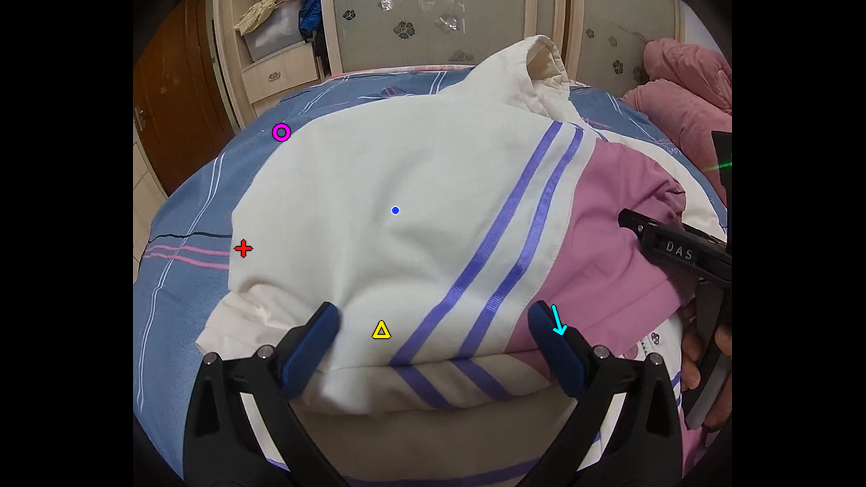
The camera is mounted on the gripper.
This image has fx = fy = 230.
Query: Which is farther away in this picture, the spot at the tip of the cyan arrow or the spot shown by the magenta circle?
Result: The spot shown by the magenta circle
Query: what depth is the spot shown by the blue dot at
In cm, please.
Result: Approx. 10.9 cm
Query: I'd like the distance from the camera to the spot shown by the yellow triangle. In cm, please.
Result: Approx. 9.3 cm
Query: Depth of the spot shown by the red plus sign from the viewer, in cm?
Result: Approx. 10.4 cm
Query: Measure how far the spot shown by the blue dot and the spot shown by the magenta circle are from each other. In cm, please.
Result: Approx. 25.5 cm
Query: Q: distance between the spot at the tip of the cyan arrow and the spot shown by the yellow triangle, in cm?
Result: Approx. 7.5 cm
